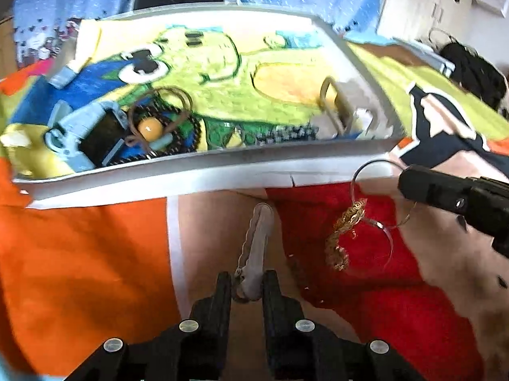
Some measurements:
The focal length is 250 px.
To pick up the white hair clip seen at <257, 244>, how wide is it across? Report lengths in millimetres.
approximately 13 millimetres
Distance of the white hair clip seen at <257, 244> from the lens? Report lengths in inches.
approximately 5.3 inches
